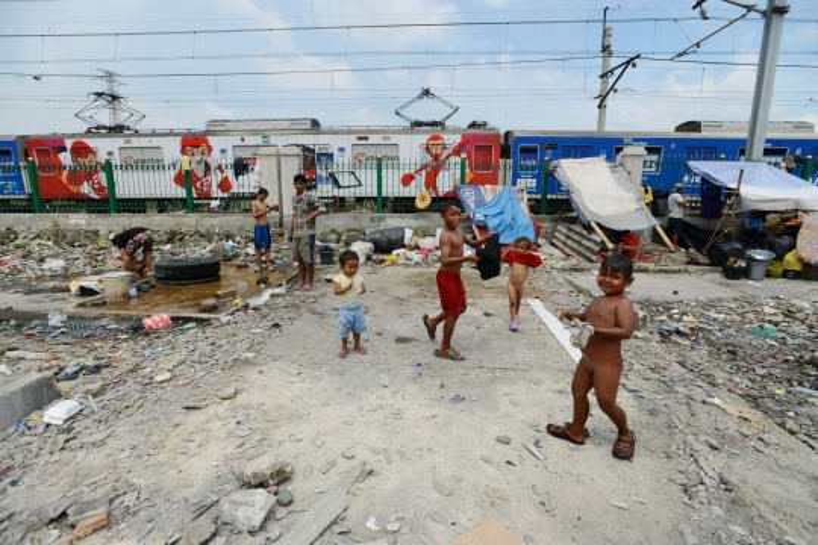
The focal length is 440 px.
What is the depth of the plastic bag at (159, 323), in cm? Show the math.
Edge pixels: (142, 324), (171, 320)
True size ≈ 36.7 cm
Size in the image = √((171 - 142)² + (324 - 320)²) = 29 px
Depth = focal length × true size / size in the image = 440 × 36.7 / 29 = 556.8 cm
